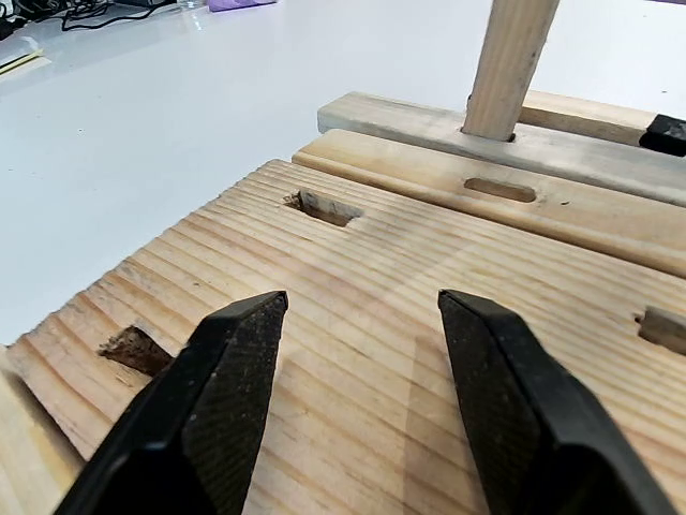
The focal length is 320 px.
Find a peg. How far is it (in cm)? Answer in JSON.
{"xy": [513, 64], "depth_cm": 15.4}
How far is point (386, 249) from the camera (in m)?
0.133
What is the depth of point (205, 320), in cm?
7.1
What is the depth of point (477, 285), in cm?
11.8
